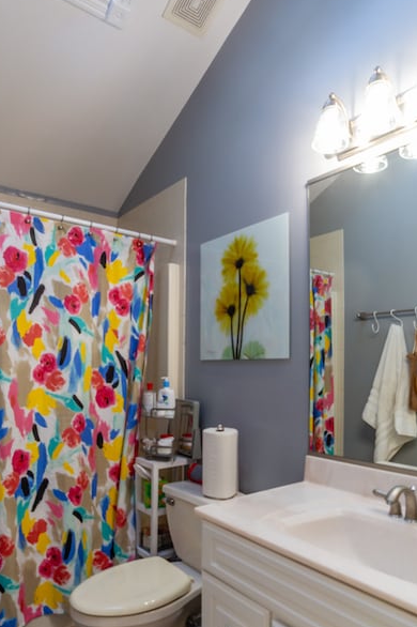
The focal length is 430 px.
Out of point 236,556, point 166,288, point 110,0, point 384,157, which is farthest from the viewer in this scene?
point 166,288

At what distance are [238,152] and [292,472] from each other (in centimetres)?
137

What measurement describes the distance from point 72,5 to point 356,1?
1138mm

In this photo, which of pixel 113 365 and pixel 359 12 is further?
pixel 113 365

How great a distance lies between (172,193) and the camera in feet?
7.75

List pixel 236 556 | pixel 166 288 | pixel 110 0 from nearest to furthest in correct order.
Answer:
pixel 236 556 < pixel 110 0 < pixel 166 288

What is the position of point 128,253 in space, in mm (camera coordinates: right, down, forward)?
(-409, -306, 2213)

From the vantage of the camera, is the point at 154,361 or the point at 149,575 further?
the point at 154,361

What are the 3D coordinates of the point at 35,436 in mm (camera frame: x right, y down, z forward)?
(-768, 548, 1890)

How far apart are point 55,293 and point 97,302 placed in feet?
0.69

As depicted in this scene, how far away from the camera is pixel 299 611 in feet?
3.03

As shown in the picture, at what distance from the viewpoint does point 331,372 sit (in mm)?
1492

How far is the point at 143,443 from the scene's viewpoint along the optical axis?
211 centimetres

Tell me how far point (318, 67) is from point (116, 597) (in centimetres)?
204

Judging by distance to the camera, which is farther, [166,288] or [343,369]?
[166,288]

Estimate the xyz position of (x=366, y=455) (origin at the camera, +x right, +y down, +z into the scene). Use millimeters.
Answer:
(504, 455, 1359)

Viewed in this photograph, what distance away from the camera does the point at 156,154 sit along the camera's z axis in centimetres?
254

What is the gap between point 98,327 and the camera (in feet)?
6.91

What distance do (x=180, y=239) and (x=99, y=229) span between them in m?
0.42

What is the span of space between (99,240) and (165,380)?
30.0 inches

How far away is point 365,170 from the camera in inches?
56.7

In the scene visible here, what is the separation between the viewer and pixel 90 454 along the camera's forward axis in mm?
2025

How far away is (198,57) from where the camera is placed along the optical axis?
2.13 m
